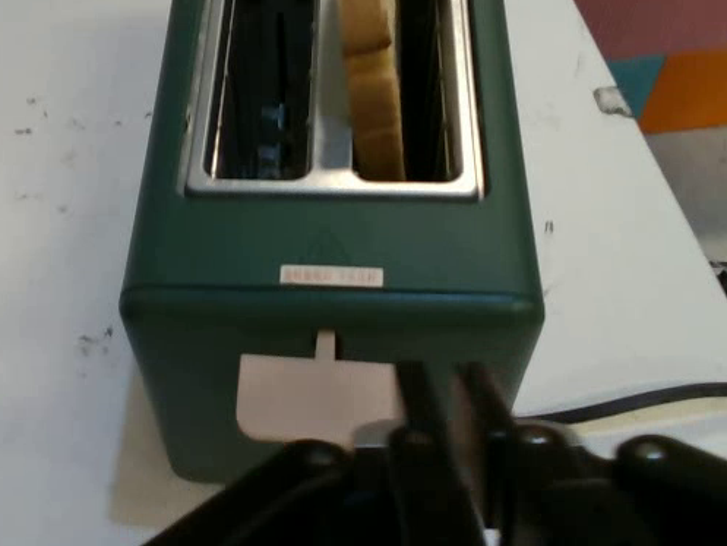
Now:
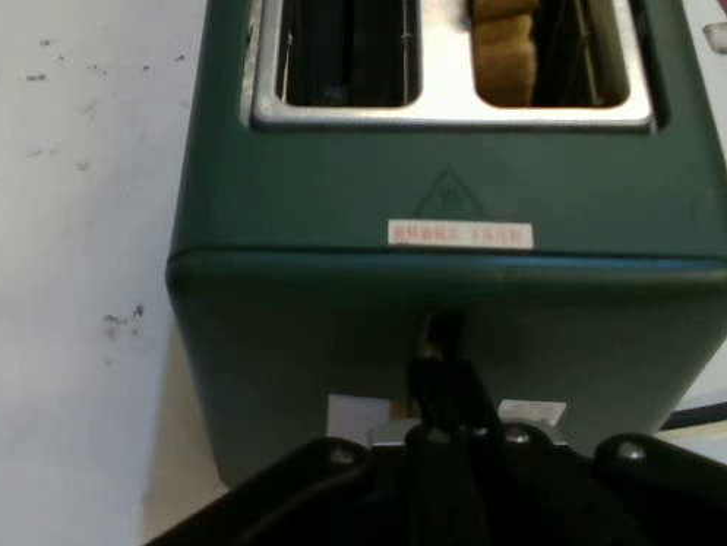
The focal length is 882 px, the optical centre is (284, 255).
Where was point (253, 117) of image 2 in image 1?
[187, 187]
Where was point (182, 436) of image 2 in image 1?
[143, 437]
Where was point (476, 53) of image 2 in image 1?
[354, 139]
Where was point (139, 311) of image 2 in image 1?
[109, 332]
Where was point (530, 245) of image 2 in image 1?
[381, 284]
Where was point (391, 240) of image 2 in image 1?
[282, 280]
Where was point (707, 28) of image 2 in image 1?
[597, 91]
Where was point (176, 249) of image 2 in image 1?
[127, 285]
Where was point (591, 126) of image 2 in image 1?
[433, 196]
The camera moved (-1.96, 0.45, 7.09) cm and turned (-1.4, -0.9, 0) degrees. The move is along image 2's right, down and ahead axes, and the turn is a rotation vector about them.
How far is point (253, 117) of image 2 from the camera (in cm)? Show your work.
Same point in image 1: (187, 187)
Lens distortion: small
Without the rotation = (187, 187) rotated by (1.4, 0.9, 0) degrees = (201, 165)
Disparity in x = 201 - 253 = -52 px
Pixels from centre = 201 - 284 = -83 px
Depth = (focal length · move right - pixels from centre · move ahead) / disparity = (882 · (-1.96) - (-83) · 7.09) / (-52) = (-1728.72 - (-588.47)) / (-52) = -1140.25 / (-52) = 21.9 cm
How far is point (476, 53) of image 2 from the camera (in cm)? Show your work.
Same point in image 1: (354, 139)
Lens distortion: small
Without the rotation = (354, 139) rotated by (1.4, 0.9, 0) degrees = (368, 117)
Disparity in x = 368 - 476 = -108 px
Pixels from centre = 368 - 284 = 84 px
Depth = (focal length · move right - pixels from centre · move ahead) / disparity = (882 · (-1.96) - 84 · 7.09) / (-108) = (-1728.72 - 595.56) / (-108) = -2324.28 / (-108) = 21.5 cm
